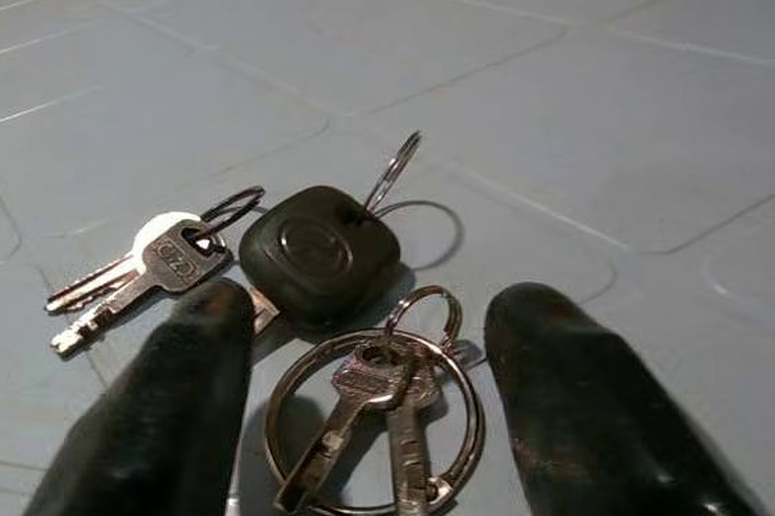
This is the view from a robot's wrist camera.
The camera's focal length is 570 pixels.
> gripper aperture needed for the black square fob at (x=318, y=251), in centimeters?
3.2 cm
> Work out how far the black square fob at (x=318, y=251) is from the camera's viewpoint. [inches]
5.0 in
